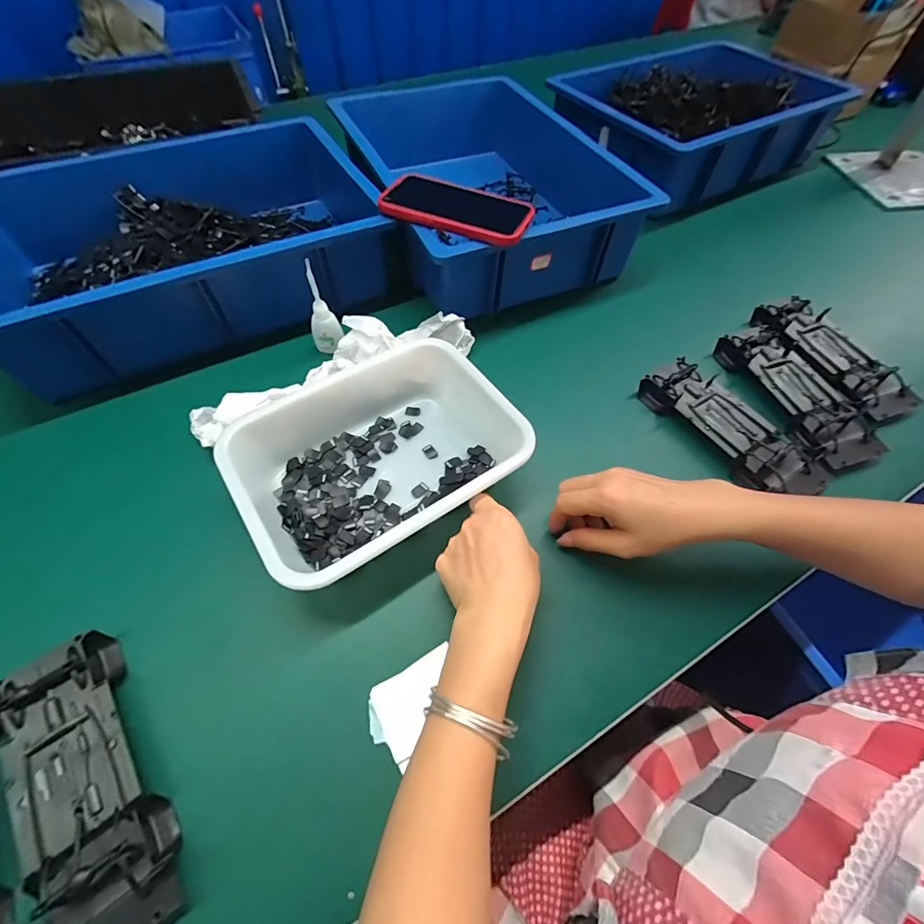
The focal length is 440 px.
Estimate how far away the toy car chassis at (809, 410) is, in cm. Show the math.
Edge pixels: (735, 333), (866, 465)
True span ≈ 20.7 cm
Span in pixels = sqrt((866 - 735)^2 + (465 - 333)^2) = 186 px
Depth = focal length * true span / span in pixels = 440 * 20.7 / 186 = 49.0 cm
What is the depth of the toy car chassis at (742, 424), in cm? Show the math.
Edge pixels: (652, 373), (813, 495)
True span ≈ 21.3 cm
Span in pixels = sqrt((813 - 652)^2 + (495 - 373)^2) = 202 px
Depth = focal length * true span / span in pixels = 440 * 21.3 / 202 = 46.4 cm
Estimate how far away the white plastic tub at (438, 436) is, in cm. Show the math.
Edge pixels: (245, 529), (489, 381)
True span ≈ 27.0 cm
Span in pixels = sqrt((489 - 245)^2 + (529 - 381)^2) = 285 px
Depth = focal length * true span / span in pixels = 440 * 27.0 / 285 = 41.7 cm
